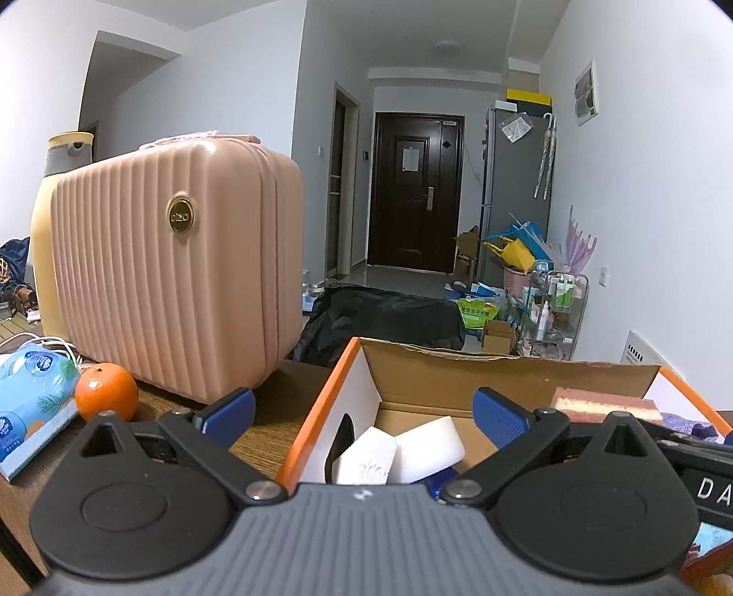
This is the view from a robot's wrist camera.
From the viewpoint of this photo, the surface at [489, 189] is 2.48 meters away.
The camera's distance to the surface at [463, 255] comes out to 4.05 meters.
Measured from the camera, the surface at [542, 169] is 2.31 meters away.
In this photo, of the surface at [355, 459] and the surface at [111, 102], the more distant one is the surface at [111, 102].
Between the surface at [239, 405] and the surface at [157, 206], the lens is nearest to the surface at [239, 405].
